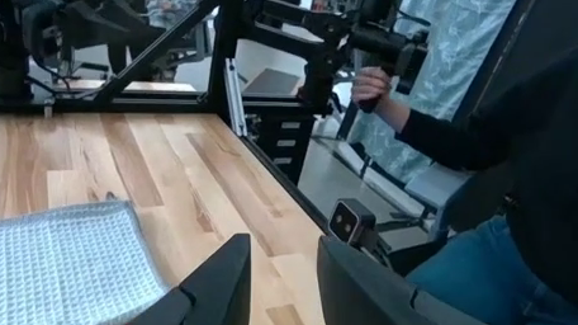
how far left right up down to get on the cloth located at [48, 273]
Give it in meters. Just the number. Positive means right and up. (-0.201, -0.150)
Suppose you drive the end effector forward by 0.099 m. Would you still come up short of the cloth located at [48, 273]? (Y/N) Y.
